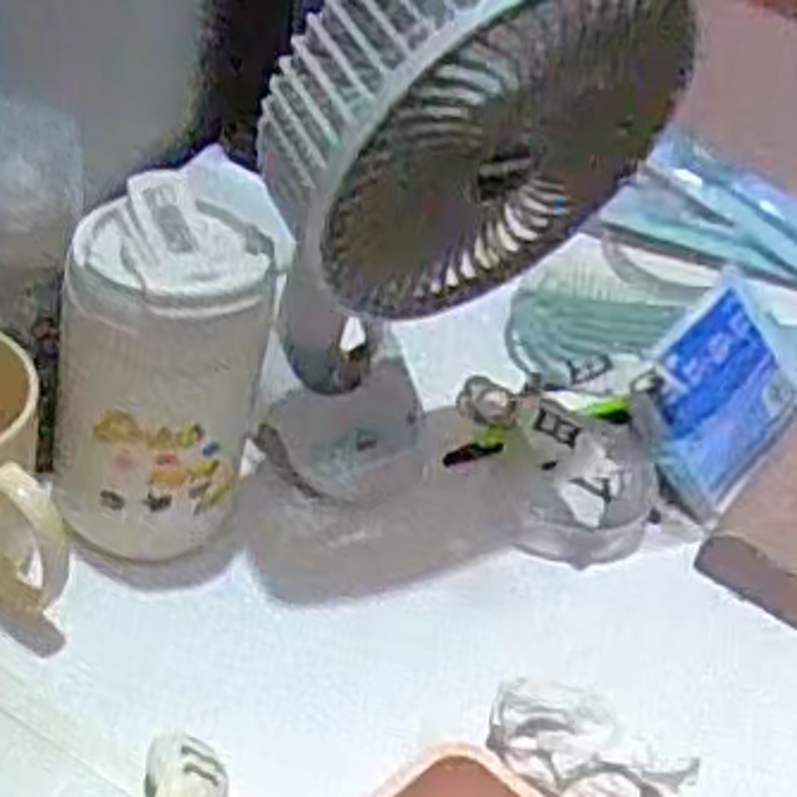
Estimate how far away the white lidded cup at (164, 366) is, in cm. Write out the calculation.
Opposite edges: (173, 168), (140, 563)
Real span ≈ 17.2 cm
Apparent span = sqrt((173 - 140)^2 + (563 - 168)^2) = 396 px
Focal length ≈ 1330 px
Depth = focal length * real span / apparent span = 1330 * 17.2 / 396 = 57.8 cm
